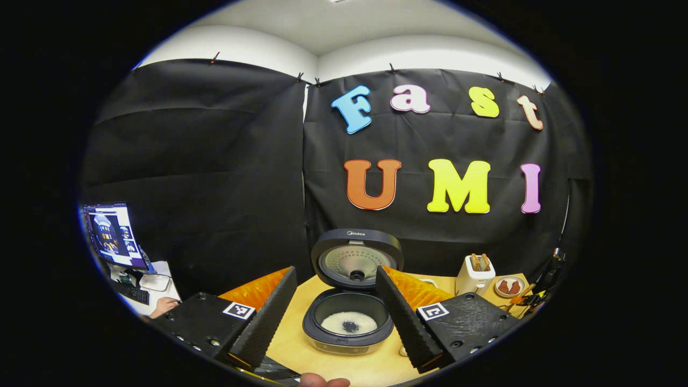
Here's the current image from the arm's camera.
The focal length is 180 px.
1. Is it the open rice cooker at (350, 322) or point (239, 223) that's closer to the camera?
Looks like the open rice cooker at (350, 322).
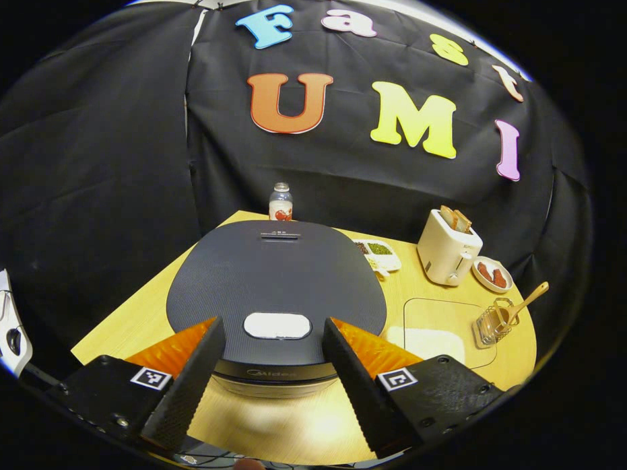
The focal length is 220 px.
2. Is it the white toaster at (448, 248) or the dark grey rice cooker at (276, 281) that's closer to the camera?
Looks like the dark grey rice cooker.
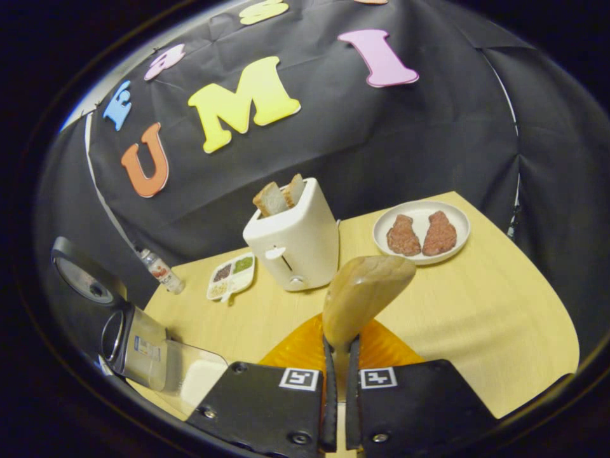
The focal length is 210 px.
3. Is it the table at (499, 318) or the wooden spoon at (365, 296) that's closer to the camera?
Looks like the wooden spoon.
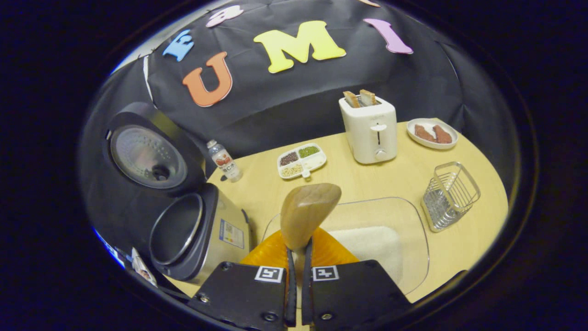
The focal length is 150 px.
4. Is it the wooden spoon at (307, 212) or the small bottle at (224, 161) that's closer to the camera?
Looks like the wooden spoon.
